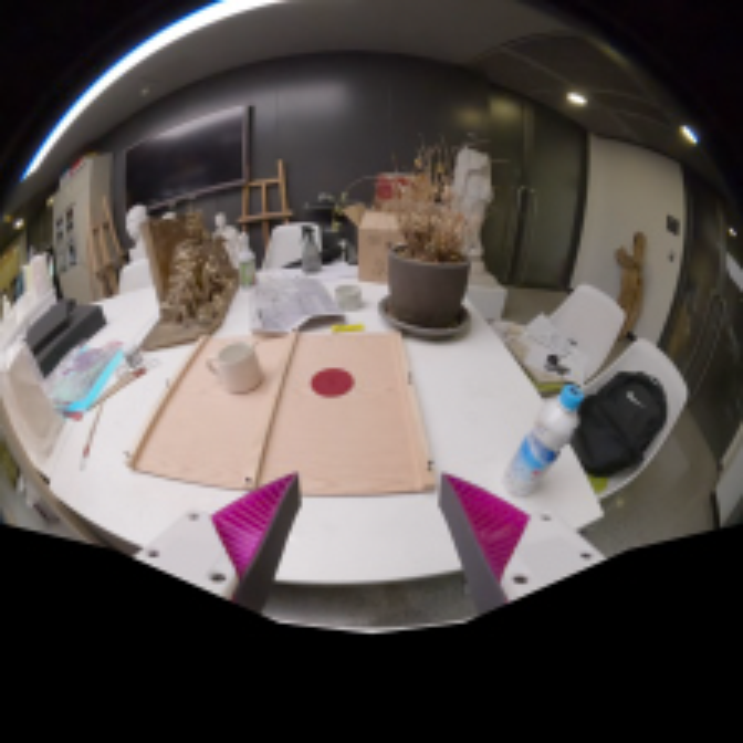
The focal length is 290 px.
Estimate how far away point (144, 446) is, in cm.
42.2
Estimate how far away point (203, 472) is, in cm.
40.7
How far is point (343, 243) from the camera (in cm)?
190.1
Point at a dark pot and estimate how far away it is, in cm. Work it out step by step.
Pixel: (422, 296)
Edge pixels: (390, 285), (462, 298)
Span in the image = sqrt((462 - 390)**2 + (298 - 285)**2) = 73 px
Physical span ~ 19.3 cm
Distance = focal length * physical span / span in the image = 290 * 19.3 / 73 = 76.7 cm
